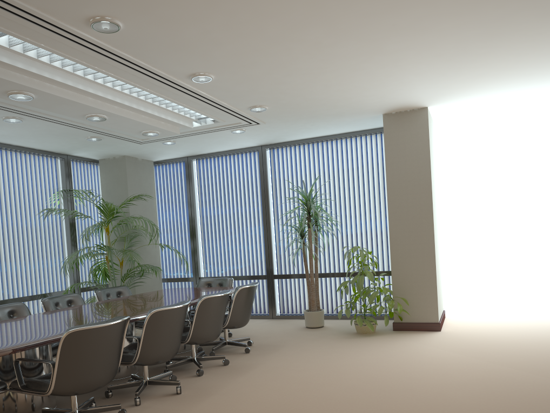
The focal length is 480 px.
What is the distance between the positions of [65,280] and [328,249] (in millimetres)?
4482

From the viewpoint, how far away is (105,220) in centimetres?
751

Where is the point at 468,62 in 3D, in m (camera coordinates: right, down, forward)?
(1.94, -1.43, 4.96)

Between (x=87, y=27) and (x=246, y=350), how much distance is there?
388 centimetres

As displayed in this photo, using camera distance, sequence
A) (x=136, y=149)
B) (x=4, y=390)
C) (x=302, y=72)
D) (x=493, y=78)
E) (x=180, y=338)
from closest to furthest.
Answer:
1. (x=4, y=390)
2. (x=180, y=338)
3. (x=302, y=72)
4. (x=493, y=78)
5. (x=136, y=149)

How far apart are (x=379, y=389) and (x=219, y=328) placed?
6.25 feet

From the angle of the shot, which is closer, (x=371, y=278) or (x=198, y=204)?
(x=371, y=278)

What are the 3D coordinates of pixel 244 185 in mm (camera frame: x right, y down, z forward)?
(-553, -369, 8717)

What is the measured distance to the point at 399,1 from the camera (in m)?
3.61

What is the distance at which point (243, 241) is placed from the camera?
8684 millimetres

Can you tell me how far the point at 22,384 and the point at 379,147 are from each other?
602 centimetres

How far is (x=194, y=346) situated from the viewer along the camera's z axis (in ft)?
17.2

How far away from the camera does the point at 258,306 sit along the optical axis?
8462mm

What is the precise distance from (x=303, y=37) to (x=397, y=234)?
3437 millimetres

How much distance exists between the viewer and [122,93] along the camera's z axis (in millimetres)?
5203

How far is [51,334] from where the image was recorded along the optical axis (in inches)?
147

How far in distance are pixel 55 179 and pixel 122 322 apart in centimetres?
518

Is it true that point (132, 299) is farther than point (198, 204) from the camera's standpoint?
No

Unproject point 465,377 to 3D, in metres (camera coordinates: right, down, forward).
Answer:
(1.78, 1.59, 4.31)

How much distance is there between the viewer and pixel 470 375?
14.2ft

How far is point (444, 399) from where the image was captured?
148 inches

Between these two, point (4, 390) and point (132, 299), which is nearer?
point (4, 390)

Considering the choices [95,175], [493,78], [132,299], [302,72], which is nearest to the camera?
[302,72]
